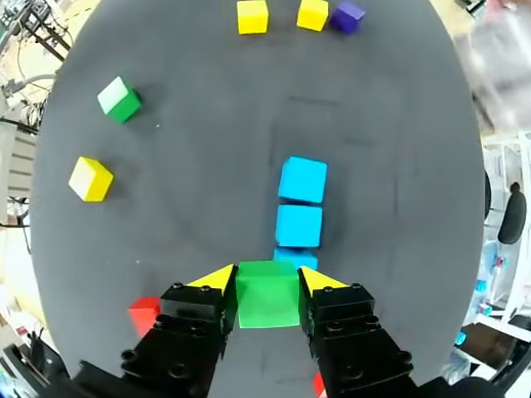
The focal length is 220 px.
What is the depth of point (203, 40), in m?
0.186
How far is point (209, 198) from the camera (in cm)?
17.7
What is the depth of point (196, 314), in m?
0.068
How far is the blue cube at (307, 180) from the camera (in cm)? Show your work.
Actual size ≈ 3.4 cm
Endpoints: (281, 175), (325, 184)
Size in pixels = √((325 - 281)² + (184 - 175)²) = 45 px
Distance from the camera = focal length × actual size / size in pixels = 220 × 3.4 / 45 = 16.6 cm
